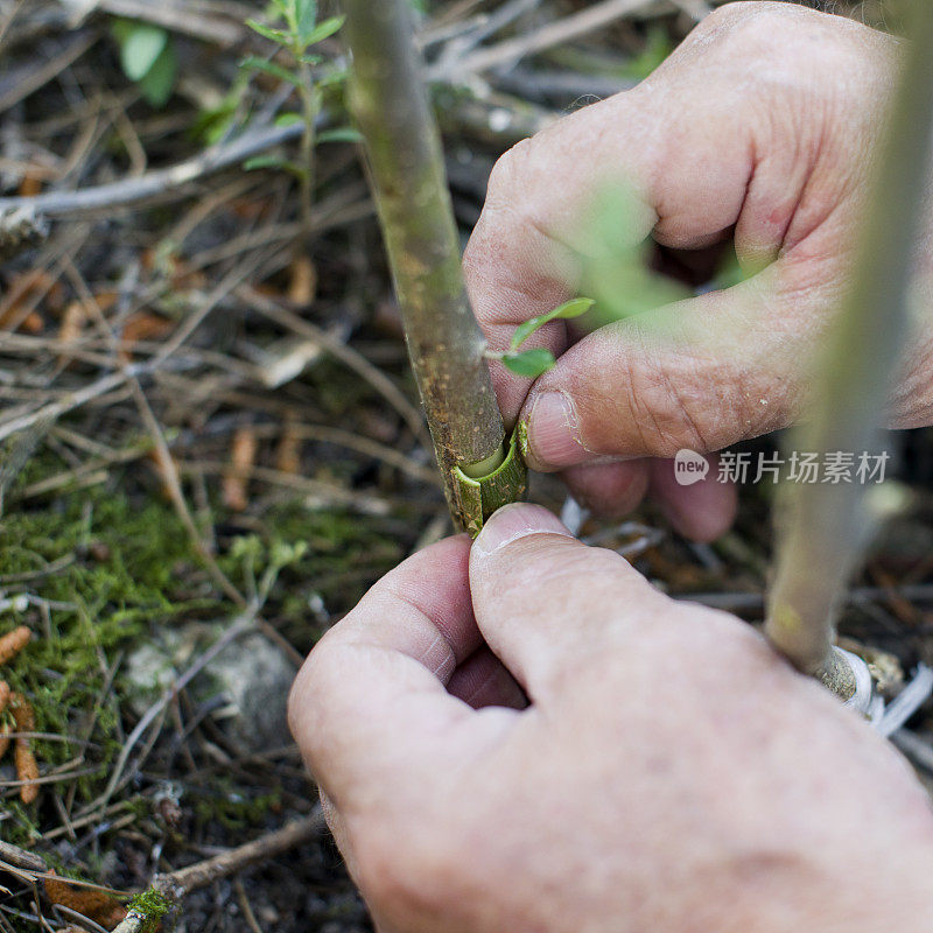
The distance between the lens and the leafy sprig at column 538, row 355 is 0.262 metres.
The surface at column 29, row 313 is at a depth of 0.404 metres.
The thin stem at column 307, row 142 has a depth from the camera of 0.379 metres.
The range from the camera to the surface at column 125, row 624 is 0.345 metres.
Relative to the camera, the surface at column 212, row 521 sits at a depth of 0.386 metres.
The distance between the lens and the surface at column 331, row 315 is 0.440 metres.
